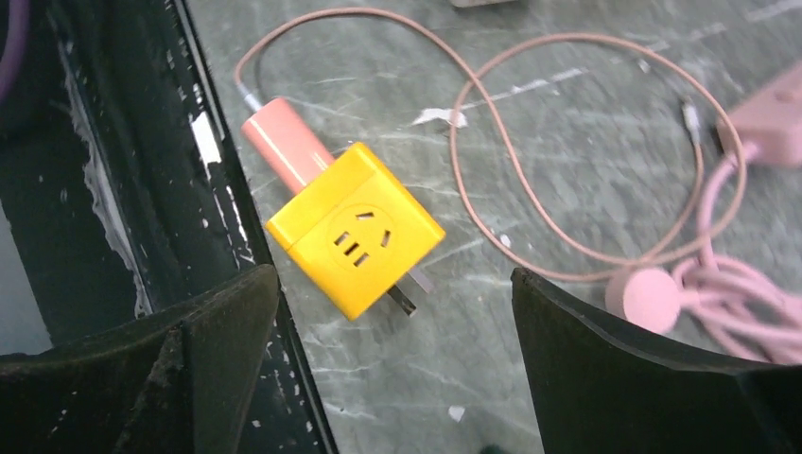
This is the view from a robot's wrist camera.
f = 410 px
Q1. Give the coordinates of the pink rectangular plug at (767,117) relative to where the fingertips meet when the gripper is closed, in inches, camera axes x right, y down, z forward.
A1. 8.2, -3.1, 3.1

Q2. Please report the offset of the yellow plastic cube socket from the fingertips as a signed x, y, z triple in inches along the camera axes x right, y down, z forward.
A2. -0.7, -0.7, 1.3

